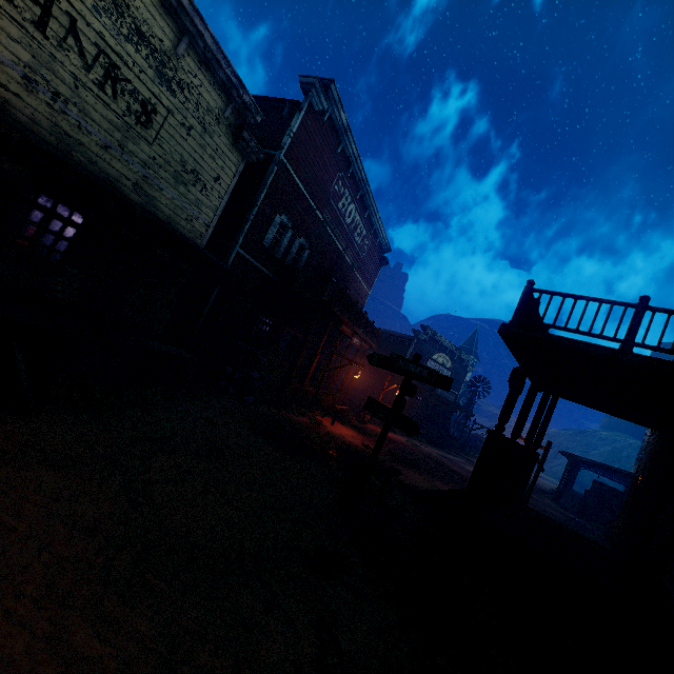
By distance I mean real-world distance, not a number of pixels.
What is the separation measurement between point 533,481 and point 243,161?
17.2 metres

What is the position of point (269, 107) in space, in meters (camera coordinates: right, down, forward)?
(-2.75, -9.27, 13.63)

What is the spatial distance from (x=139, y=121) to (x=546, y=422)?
14.3m

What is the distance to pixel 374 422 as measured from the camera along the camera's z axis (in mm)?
22562

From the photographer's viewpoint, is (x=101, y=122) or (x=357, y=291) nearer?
(x=101, y=122)

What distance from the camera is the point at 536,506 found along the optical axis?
18.9 meters

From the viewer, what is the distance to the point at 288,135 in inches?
511

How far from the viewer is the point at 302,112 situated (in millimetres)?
13125

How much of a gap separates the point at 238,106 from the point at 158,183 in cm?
362

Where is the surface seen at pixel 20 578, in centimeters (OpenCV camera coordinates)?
(-249, 190, 265)

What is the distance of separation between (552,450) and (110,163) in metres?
93.3

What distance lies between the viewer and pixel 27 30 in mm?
6066

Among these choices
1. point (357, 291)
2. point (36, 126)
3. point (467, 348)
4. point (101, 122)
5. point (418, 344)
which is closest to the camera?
point (36, 126)

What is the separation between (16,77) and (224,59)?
4.98 m

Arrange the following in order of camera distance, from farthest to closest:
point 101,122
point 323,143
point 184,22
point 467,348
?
1. point 467,348
2. point 323,143
3. point 184,22
4. point 101,122

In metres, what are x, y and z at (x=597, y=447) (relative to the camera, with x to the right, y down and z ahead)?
(55.16, 23.29, 71.31)

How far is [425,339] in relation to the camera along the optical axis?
3005 cm

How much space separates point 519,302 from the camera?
7.29 m

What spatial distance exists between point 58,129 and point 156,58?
2947mm

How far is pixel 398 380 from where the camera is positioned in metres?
26.2

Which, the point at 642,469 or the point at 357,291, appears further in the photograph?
the point at 357,291

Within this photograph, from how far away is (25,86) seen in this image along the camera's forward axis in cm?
629

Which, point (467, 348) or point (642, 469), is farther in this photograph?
point (467, 348)
